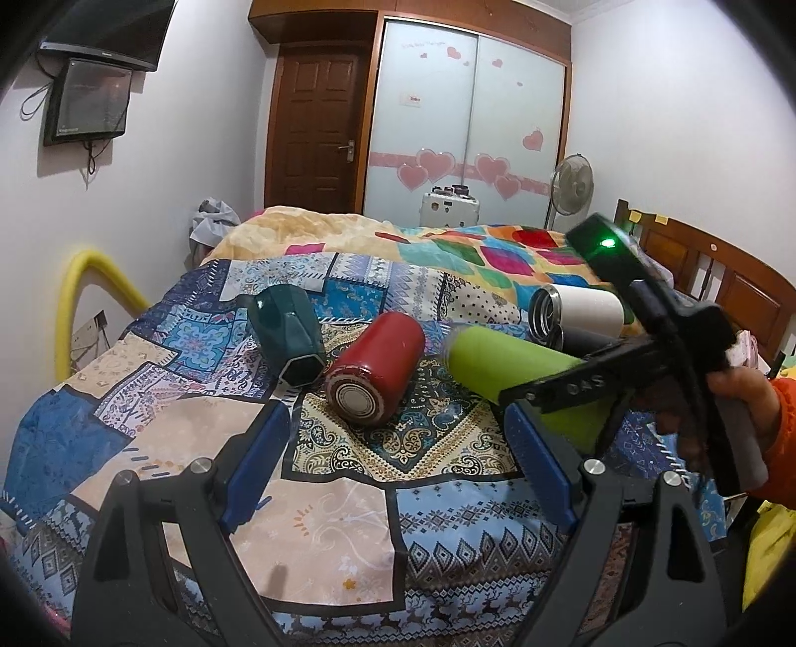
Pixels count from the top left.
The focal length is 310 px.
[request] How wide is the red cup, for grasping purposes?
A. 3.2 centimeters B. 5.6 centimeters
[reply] B
